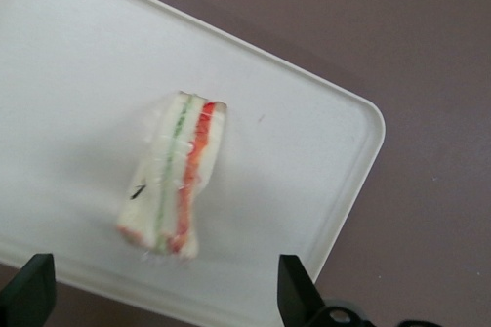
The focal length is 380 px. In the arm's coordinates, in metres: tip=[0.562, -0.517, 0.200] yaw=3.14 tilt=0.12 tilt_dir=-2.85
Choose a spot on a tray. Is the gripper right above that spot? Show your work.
Tray: pixel (29, 76)
Where the gripper would land: (159, 169)
Offset right in the picture ≈ -0.110 m
Offset up in the picture ≈ 0.086 m
Picture right, in the arm's axes = (cos(yaw), sin(yaw)) = (cos(3.14), sin(3.14)) = (-1.000, 0.002)
Picture up, in the arm's axes = (-sin(yaw), cos(yaw)) = (-0.002, -1.000)
Move = offset right × picture right + offset up × picture up = -0.110 × (-1.000, 0.002) + 0.086 × (-0.002, -1.000) = (0.110, -0.086) m
Target = tip + move = (0.562, -0.517) + (0.110, -0.086) = (0.672, -0.603) m
Distance to move = √(0.110² + (-0.086)²) = 0.140 m
Lined up (within 0.02 m)? 0.140 ≥ 0.02, so no
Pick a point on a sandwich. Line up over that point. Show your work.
Sandwich: pixel (176, 179)
Where the gripper would land: (159, 169)
Offset right in the picture ≈ 0.015 m
Offset up in the picture ≈ -0.009 m
Picture right, in the arm's axes = (cos(yaw), sin(yaw)) = (cos(3.14), sin(3.14)) = (-1.000, 0.002)
Picture up, in the arm's axes = (-sin(yaw), cos(yaw)) = (-0.002, -1.000)
Move = offset right × picture right + offset up × picture up = 0.015 × (-1.000, 0.002) + (-0.009) × (-0.002, -1.000) = (-0.015, 0.009) m
Target = tip + move = (0.562, -0.517) + (-0.015, 0.009) = (0.547, -0.508) m
Distance to move = √((-0.015)² + 0.009²) = 0.017 m
Lined up to begin with (within 0.02 m)? 0.017 < 0.02, so yes
